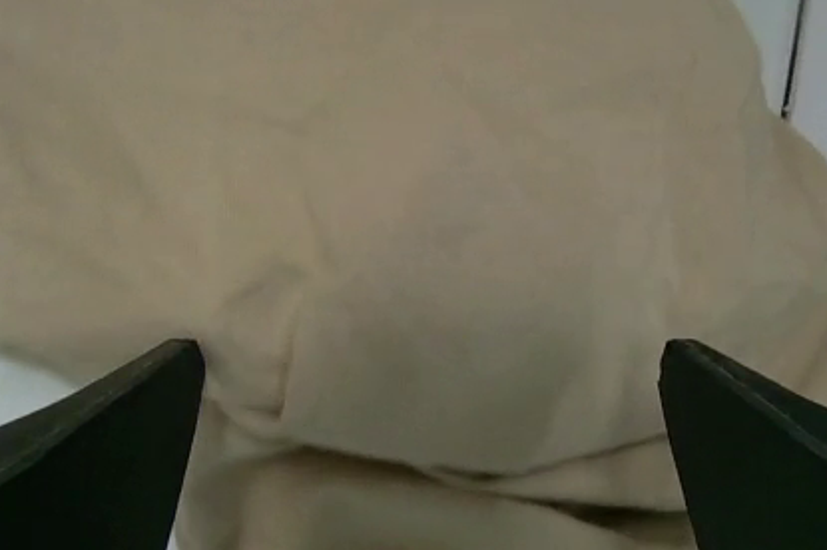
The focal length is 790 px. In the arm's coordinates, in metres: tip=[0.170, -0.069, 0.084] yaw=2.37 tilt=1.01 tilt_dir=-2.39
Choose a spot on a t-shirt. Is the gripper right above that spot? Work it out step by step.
T-shirt: at (393, 156)
Spot straight below the gripper: (425, 359)
Offset right in the picture ~ -0.007 m
Offset up in the picture ~ 0.042 m
Picture right, in the arm's axes = (cos(yaw), sin(yaw)) = (cos(2.37), sin(2.37)) = (-0.717, 0.697)
Picture up, in the arm's axes = (-sin(yaw), cos(yaw)) = (-0.697, -0.717)
Move = offset right * picture right + offset up * picture up = -0.007 * (-0.717, 0.697) + 0.042 * (-0.697, -0.717) = (-0.024, -0.035) m
Target = tip + move = (0.170, -0.069) + (-0.024, -0.035) = (0.146, -0.104) m
Length of the move = sqrt((-0.024)**2 + (-0.035)**2) = 0.042 m
Lined up (within 0.02 m)? 0.042 >= 0.02, so no
